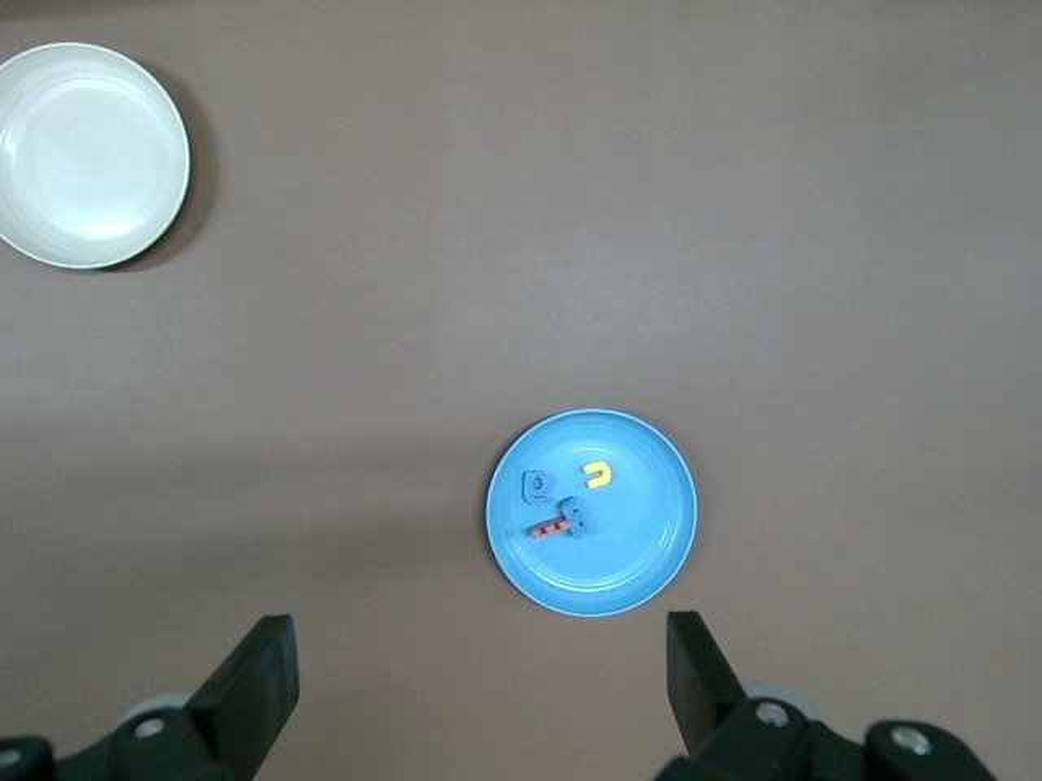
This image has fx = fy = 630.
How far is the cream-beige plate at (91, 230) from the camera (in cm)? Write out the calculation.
Real span ≈ 20.0 cm
Edges: (96, 46), (96, 269)
Span in pixels = 269 − 46 = 223 px
Depth = focal length × real span / span in pixels = 630 × 20.0 / 223 = 56.5 cm
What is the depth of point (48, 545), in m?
0.60
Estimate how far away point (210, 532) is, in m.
0.60
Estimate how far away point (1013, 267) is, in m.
0.61
